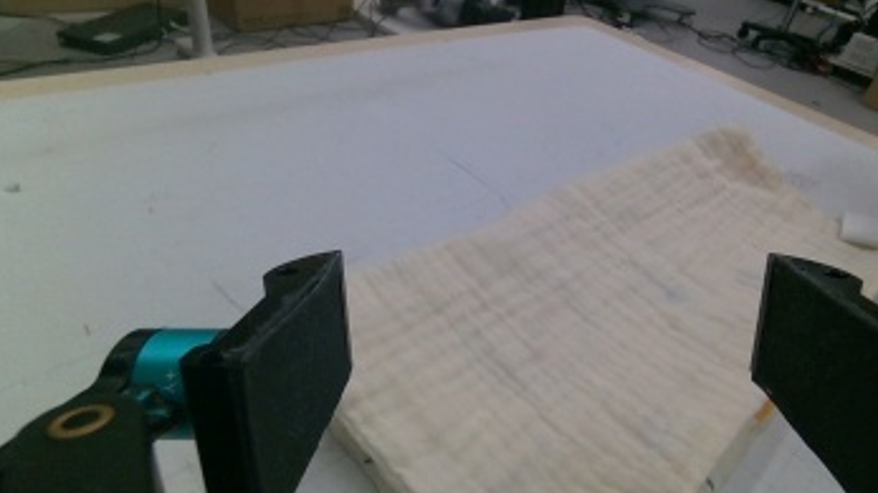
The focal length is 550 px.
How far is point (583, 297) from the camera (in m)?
0.237
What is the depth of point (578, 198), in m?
0.289
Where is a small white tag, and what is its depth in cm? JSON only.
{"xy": [874, 228], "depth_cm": 30.1}
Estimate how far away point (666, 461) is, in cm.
18.0
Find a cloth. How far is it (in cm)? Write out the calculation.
Position in the image: (595, 345)
Edge pixels: (474, 234), (725, 454)
Apparent size = sqrt((725 - 474)^2 + (454 - 234)^2) = 334 px
True size ≈ 13.3 cm
Distance from the camera = focal length * true size / apparent size = 550 * 13.3 / 334 = 21.9 cm
